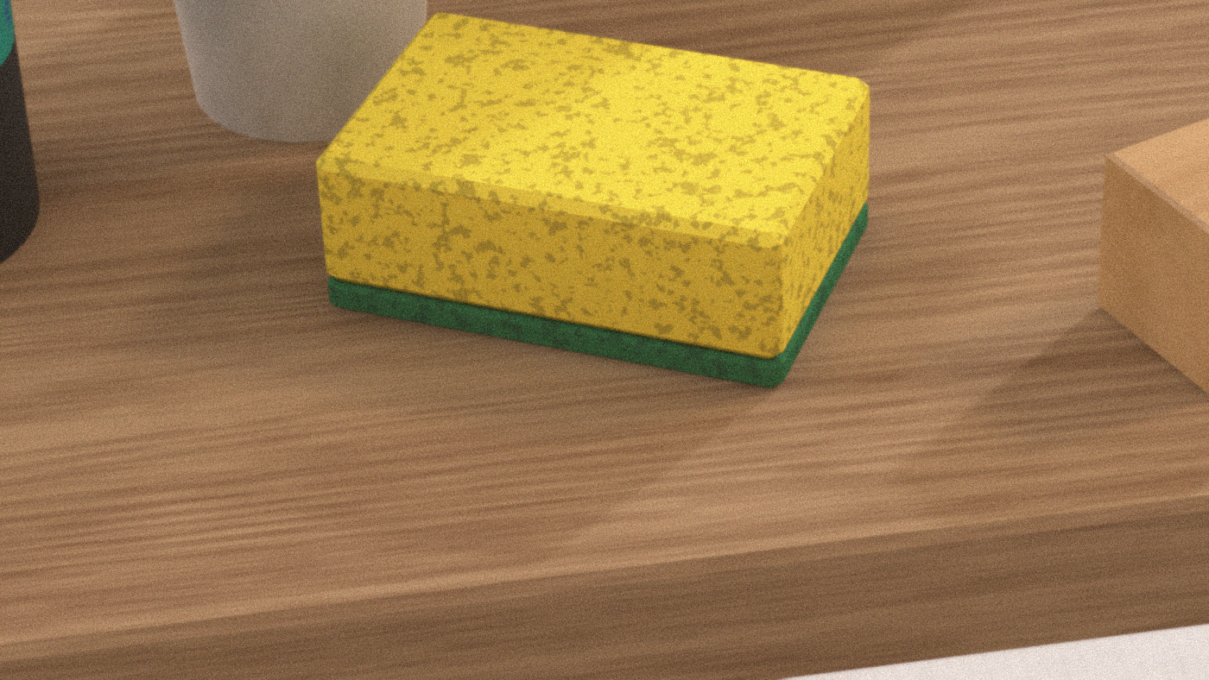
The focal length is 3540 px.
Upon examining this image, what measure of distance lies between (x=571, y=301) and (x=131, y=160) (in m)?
0.12

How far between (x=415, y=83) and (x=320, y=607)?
12.0 centimetres

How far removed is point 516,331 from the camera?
66.1cm

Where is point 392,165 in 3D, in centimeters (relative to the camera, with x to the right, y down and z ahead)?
(-3.9, -3.2, 65.3)

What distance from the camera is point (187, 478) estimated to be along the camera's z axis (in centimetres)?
63.3

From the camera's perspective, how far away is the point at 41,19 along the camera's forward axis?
76.8 centimetres

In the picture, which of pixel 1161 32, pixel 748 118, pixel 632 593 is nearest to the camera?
pixel 632 593

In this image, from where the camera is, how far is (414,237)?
0.66 meters

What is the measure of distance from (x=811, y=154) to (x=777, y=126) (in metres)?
0.01

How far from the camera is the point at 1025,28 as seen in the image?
0.75m

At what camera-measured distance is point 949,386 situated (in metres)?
0.65

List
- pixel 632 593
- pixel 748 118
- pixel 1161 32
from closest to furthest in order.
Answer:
1. pixel 632 593
2. pixel 748 118
3. pixel 1161 32

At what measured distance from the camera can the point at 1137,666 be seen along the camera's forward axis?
6.314 ft

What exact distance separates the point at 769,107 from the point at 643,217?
42 millimetres

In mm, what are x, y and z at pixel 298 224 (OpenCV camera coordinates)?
(-60, -23, 699)

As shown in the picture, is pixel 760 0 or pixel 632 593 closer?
pixel 632 593

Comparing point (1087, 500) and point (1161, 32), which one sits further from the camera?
point (1161, 32)

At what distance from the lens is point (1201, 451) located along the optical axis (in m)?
0.63

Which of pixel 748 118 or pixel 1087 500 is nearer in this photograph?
pixel 1087 500

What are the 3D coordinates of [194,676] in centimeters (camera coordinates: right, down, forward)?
(-7.0, 5.8, 60.5)

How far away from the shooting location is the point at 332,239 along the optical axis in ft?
2.18

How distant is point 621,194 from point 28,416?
11.6 centimetres
